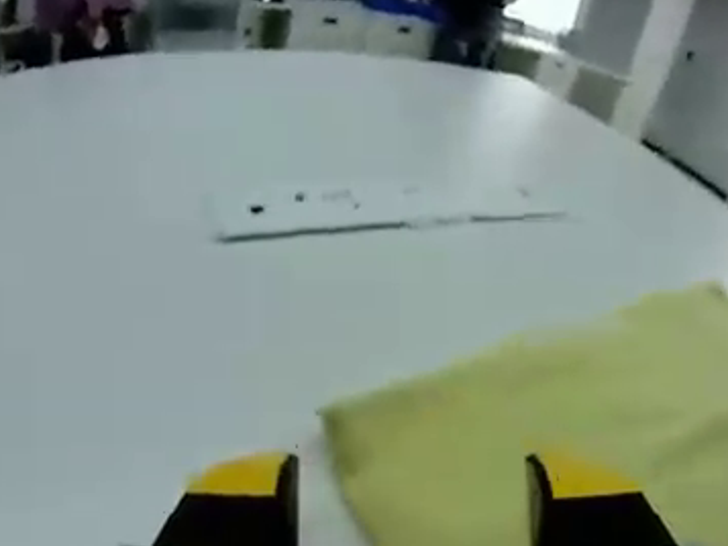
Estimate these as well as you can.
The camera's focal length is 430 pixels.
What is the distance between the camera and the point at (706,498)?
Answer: That's 13.4 cm.
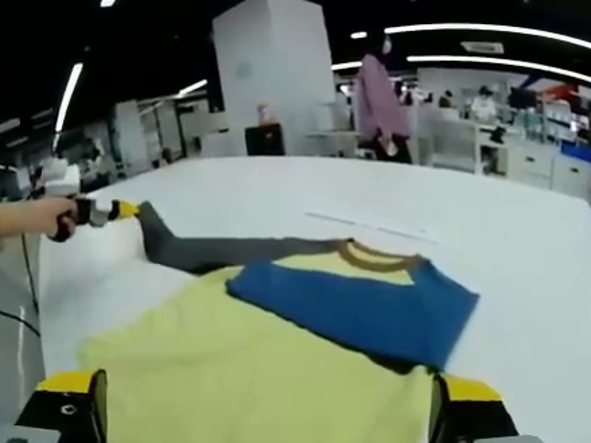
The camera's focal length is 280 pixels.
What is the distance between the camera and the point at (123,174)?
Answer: That's 484.0 cm.
